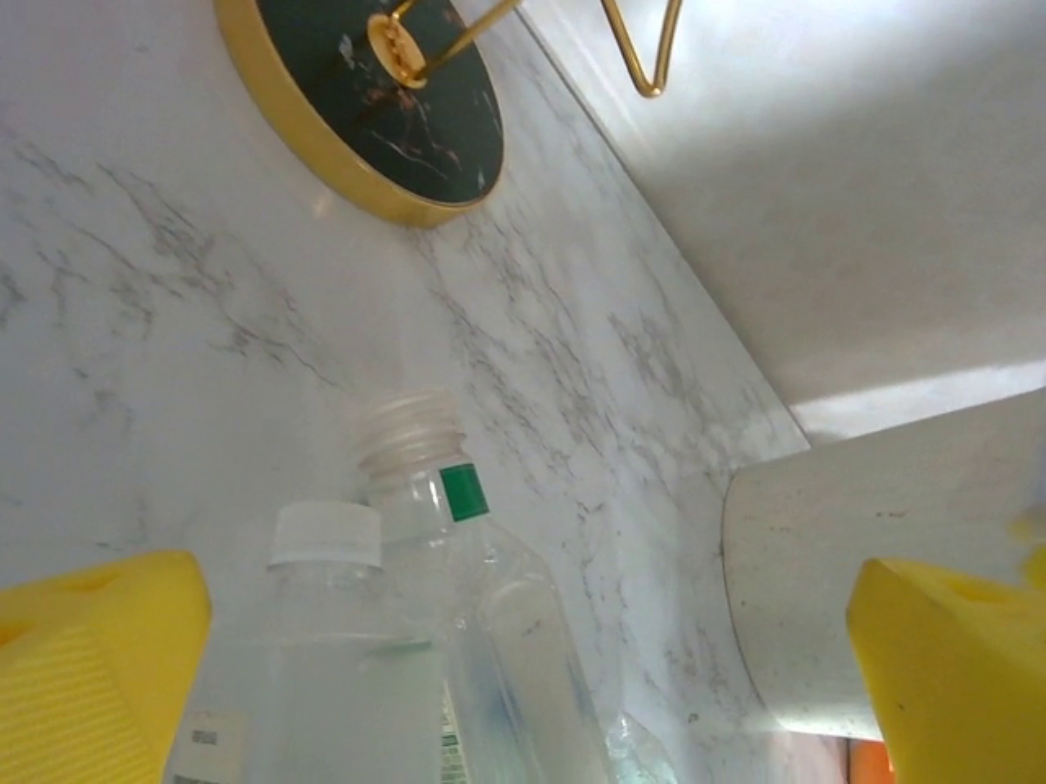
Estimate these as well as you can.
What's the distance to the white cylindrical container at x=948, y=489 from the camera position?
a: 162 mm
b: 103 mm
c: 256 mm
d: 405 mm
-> d
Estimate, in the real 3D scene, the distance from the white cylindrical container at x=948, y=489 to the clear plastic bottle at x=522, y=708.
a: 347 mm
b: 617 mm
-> a
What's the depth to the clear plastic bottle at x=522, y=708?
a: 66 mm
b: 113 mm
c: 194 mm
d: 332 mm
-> c
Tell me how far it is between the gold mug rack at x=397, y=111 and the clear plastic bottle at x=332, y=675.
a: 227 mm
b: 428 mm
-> a
